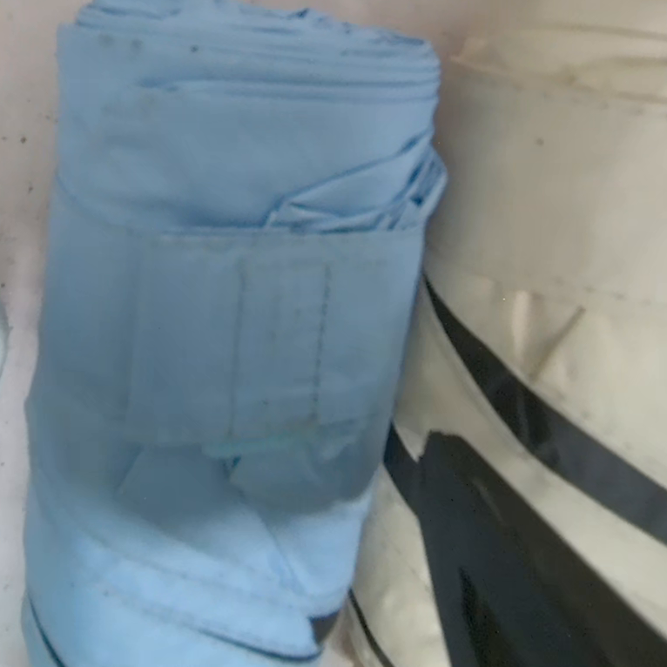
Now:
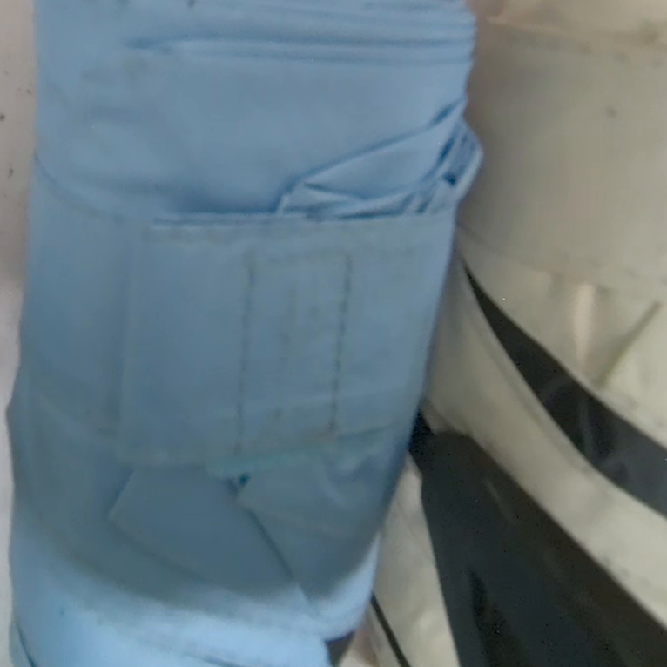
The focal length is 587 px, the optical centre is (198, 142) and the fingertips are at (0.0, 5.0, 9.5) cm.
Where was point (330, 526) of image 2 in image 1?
[312, 507]
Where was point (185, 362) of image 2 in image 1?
[185, 351]
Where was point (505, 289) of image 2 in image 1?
[454, 294]
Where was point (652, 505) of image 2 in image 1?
[583, 489]
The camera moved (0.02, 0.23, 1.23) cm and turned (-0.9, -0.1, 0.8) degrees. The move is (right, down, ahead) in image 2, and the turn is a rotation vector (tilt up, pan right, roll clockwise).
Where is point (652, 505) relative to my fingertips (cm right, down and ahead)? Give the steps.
Match in image 1: (583, 489)
Lens distortion: small
With the camera's turn undone = (583, 489) rotated by (0.9, 0.1, -0.8) degrees = (586, 472)
Disparity in x = 586 - 652 = -66 px
Pixels from centre = 586 - 198 = 388 px
Depth = (focal length · move right - pixels from centre · move ahead) / disparity = (587 · 0.02 - 388 · 1.23) / (-66) = (11.74 - 477.24) / (-66) = -465.5 / (-66) = 7.1 cm
Right of the camera ≈ 5.5 cm
Down from the camera ≈ 4.1 cm
From the fingertips = (right, down, depth) - fingertips = (5.5, 4.1, 7.1) - (0.0, 5.0, 9.5) = (5.5, -0.9, -2.4) cm
Between the fingers? no
